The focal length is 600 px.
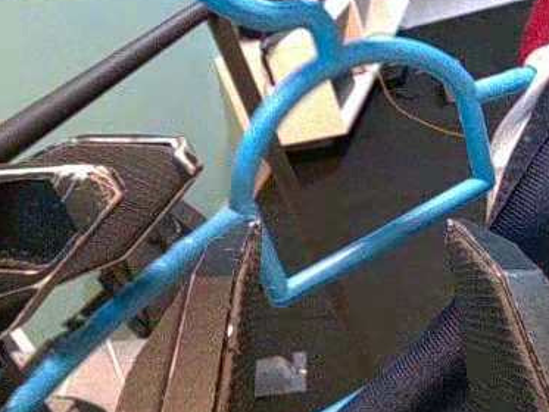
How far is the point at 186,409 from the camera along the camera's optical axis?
72mm

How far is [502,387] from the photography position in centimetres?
8.3

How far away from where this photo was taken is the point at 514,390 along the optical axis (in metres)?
0.08

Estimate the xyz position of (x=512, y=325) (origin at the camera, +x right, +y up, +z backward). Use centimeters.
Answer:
(3.3, -1.6, -8.1)

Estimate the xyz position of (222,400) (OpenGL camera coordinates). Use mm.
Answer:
(-6, -23, -74)

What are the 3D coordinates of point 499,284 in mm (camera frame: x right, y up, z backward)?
(33, -12, -87)

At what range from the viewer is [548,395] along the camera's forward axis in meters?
0.07

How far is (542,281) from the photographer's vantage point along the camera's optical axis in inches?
3.38

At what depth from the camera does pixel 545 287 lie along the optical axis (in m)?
0.09

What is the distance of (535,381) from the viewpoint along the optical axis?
0.241 feet

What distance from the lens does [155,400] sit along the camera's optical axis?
0.07 meters

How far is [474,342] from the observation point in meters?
0.10
